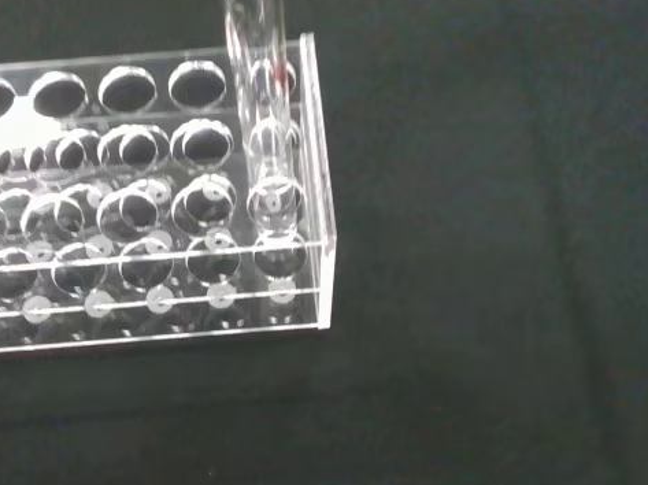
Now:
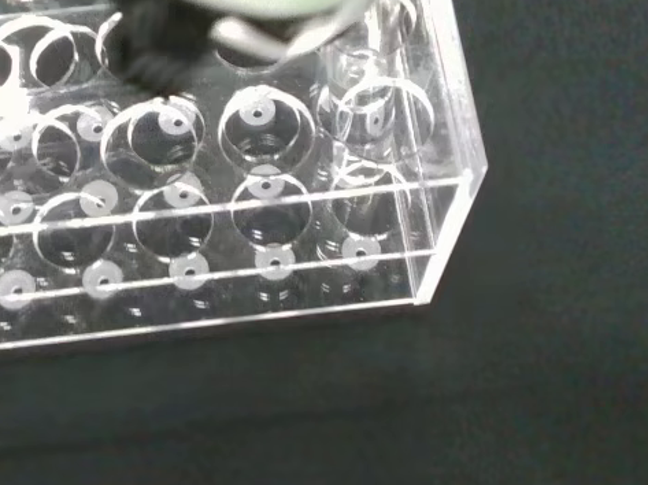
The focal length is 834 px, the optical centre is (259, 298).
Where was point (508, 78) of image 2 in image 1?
[398, 171]
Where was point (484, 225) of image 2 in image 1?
[372, 274]
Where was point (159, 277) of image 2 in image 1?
[138, 301]
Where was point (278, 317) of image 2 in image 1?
[222, 333]
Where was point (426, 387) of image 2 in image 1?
[322, 385]
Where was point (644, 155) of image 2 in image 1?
[490, 228]
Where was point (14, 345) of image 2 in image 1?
[34, 348]
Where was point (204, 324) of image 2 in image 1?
[169, 336]
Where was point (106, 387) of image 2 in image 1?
[97, 378]
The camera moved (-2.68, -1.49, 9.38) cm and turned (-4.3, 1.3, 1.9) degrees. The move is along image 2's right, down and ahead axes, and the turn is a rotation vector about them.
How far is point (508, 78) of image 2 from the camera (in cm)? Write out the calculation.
In image 1: (398, 171)
Lens distortion: small
Without the rotation = (398, 171) rotated by (4.3, -1.3, -1.9) degrees = (375, 102)
Disparity in x = 375 - 508 = -133 px
Pixels from centre = 375 - 259 = 116 px
Depth = (focal length * move right - pixels from centre * move ahead) / disparity = (834 * (-2.68) - 116 * 9.38) / (-133) = (-2235.12 - 1088.08) / (-133) = -3323.2 / (-133) = 25.0 cm
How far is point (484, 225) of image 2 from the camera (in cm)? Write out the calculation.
In image 1: (372, 274)
Lens distortion: small
Without the rotation = (372, 274) rotated by (4.3, -1.3, -1.9) degrees = (351, 208)
Disparity in x = 351 - 484 = -133 px
Pixels from centre = 351 - 259 = 92 px
Depth = (focal length * move right - pixels from centre * move ahead) / disparity = (834 * (-2.68) - 92 * 9.38) / (-133) = (-2235.12 - 862.96) / (-133) = -3098.08 / (-133) = 23.3 cm
